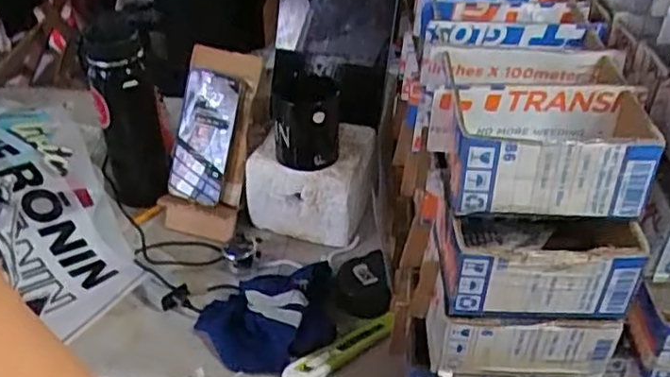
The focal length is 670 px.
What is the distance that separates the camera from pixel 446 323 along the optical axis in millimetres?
595

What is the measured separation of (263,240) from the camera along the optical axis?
2.995 feet

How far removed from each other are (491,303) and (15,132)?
2.229 ft

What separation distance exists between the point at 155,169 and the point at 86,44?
0.652 feet

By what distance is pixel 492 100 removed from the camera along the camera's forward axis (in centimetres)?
60.1

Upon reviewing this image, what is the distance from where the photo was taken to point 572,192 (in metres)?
0.538

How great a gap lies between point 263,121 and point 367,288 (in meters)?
0.440

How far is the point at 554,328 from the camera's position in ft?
1.912

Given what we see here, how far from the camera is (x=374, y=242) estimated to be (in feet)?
3.016

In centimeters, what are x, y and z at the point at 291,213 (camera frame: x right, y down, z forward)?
(-6.0, 3.3, 90.5)

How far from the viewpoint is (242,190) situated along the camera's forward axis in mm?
899

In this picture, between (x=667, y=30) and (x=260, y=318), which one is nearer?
(x=667, y=30)

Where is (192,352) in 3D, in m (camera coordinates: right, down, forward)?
(-0.161, 0.185, 0.751)

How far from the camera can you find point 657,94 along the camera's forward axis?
627 mm

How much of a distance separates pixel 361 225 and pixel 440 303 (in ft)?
0.978

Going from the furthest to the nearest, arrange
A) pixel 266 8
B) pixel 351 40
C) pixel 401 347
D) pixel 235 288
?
pixel 266 8, pixel 351 40, pixel 235 288, pixel 401 347

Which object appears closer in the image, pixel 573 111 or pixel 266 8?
pixel 573 111

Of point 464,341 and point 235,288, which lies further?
point 235,288

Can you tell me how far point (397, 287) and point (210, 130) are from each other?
1.165 feet

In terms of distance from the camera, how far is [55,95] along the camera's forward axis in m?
1.238

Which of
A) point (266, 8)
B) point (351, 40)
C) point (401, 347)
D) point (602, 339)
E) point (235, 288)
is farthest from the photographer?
point (266, 8)

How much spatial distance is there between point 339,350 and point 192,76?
441 mm

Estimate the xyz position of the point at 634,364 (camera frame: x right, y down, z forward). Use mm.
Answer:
(298, 175, 677)
